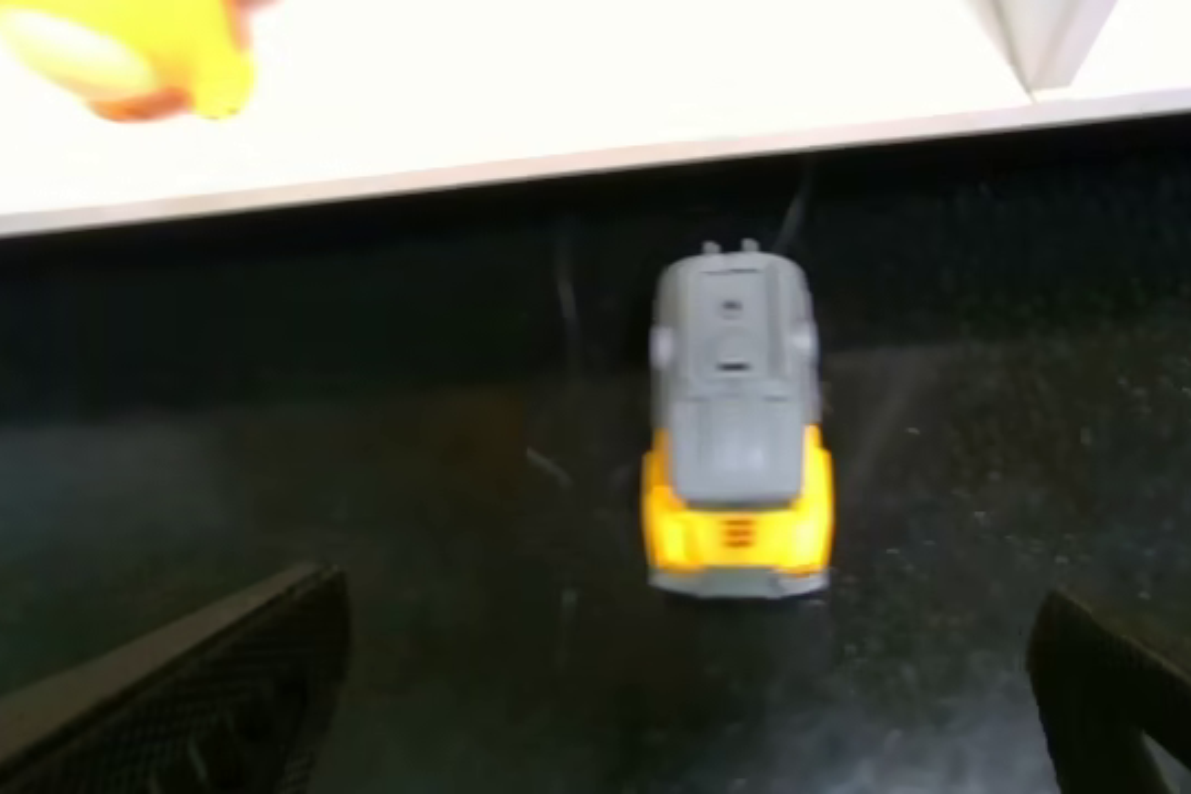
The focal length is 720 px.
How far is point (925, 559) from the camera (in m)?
0.25
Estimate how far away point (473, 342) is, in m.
0.30
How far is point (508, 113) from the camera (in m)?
0.23
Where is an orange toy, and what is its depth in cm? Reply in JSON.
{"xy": [151, 56], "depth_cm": 20.9}
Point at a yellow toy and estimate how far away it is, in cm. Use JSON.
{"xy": [739, 488], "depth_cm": 19.8}
